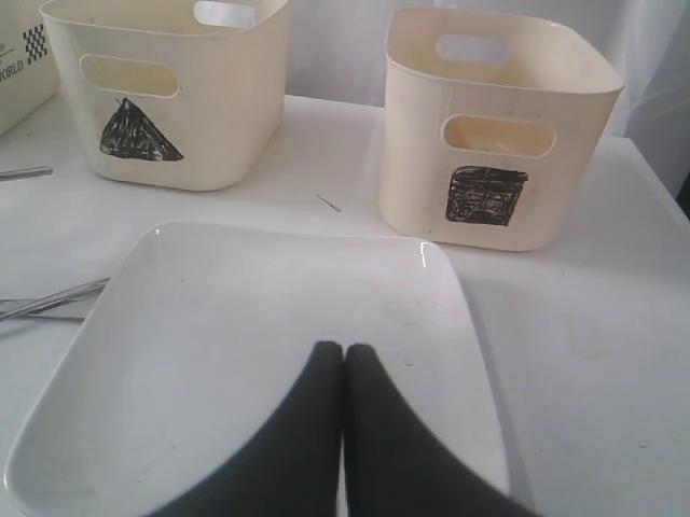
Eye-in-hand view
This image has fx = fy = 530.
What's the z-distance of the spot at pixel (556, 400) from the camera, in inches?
About 10.6 in.
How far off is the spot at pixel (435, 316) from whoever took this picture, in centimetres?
About 30.4 cm.
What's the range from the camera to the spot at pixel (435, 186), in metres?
About 0.331 m.
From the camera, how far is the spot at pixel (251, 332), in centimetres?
About 28.9 cm.
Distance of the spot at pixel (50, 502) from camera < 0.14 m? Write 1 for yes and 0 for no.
0
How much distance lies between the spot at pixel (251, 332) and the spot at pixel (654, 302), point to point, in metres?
About 0.249 m.
